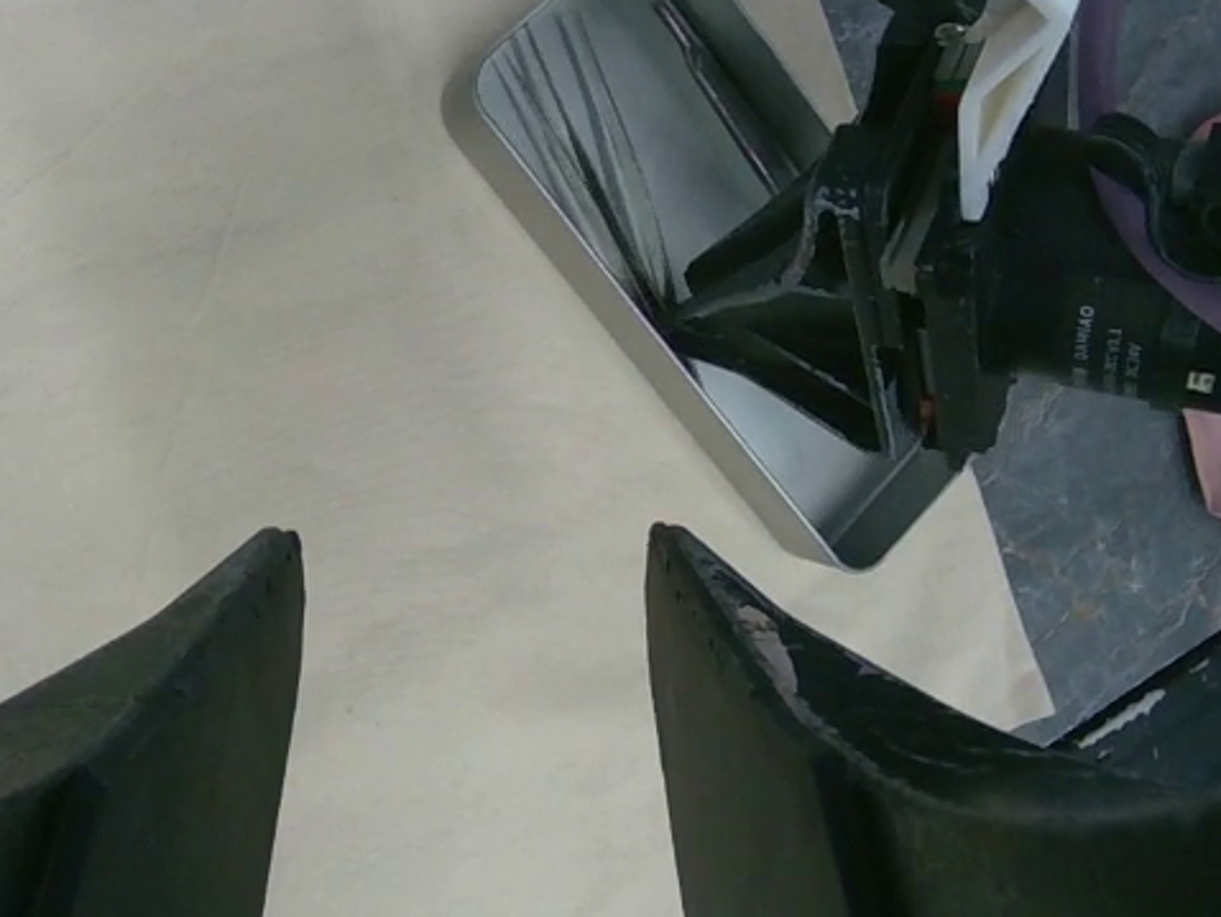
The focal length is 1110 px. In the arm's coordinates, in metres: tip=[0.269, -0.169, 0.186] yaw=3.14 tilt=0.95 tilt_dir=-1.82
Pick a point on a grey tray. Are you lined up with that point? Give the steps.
Grey tray: at (637, 123)
Going straight down, the gripper lands at: (278, 489)
Offset right in the picture ≈ 0.112 m
Offset up in the picture ≈ 0.111 m
Picture right, in the arm's axes = (cos(yaw), sin(yaw)) = (cos(3.14), sin(3.14)) = (-1.000, 0.002)
Picture up, in the arm's axes = (-sin(yaw), cos(yaw)) = (-0.002, -1.000)
Move = offset right × picture right + offset up × picture up = 0.112 × (-1.000, 0.002) + 0.111 × (-0.002, -1.000) = (-0.112, -0.111) m
Target = tip + move = (0.269, -0.169) + (-0.112, -0.111) = (0.157, -0.280) m
Length of the move = √((-0.112)² + (-0.111)²) = 0.158 m
Lined up (within 0.02 m)? 0.158 ≥ 0.02, so no
